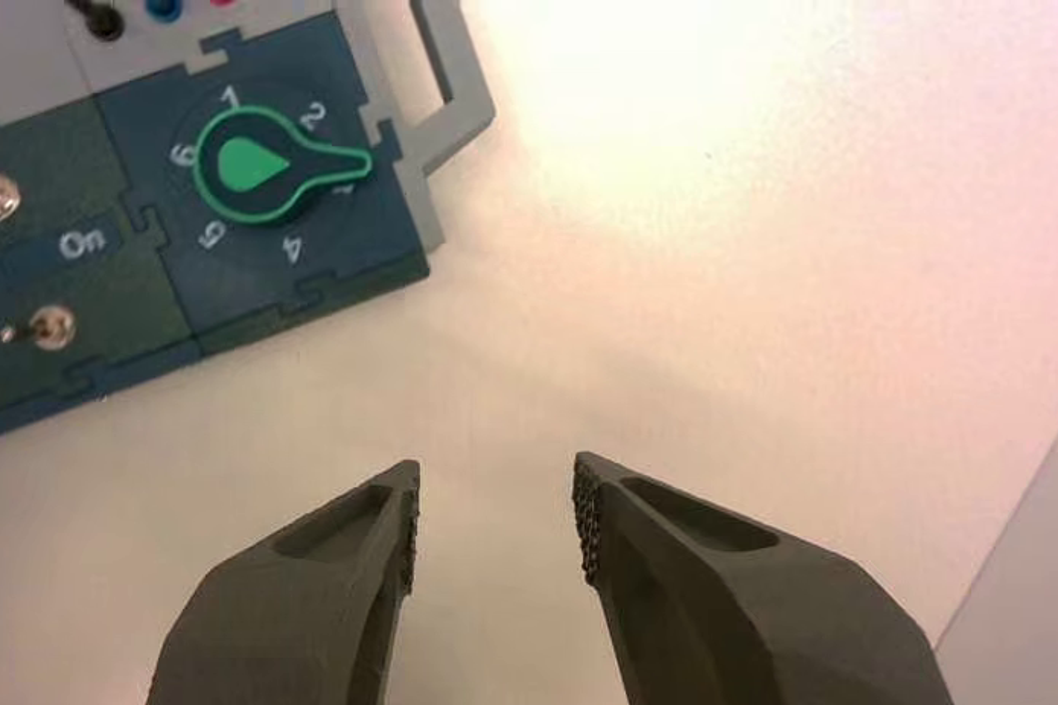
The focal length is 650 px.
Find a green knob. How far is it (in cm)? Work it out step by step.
Location: (261, 169)
Endpoints: (254, 224), (297, 126)
Apparent span = √((297 - 254)² + (224 - 126)²) = 107 px
Actual span ≈ 3.9 cm
Distance = focal length · actual span / apparent span = 650 · 3.9 / 107 = 23.7 cm
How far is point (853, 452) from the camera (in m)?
0.38
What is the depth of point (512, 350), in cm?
35.8
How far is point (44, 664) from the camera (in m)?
0.36
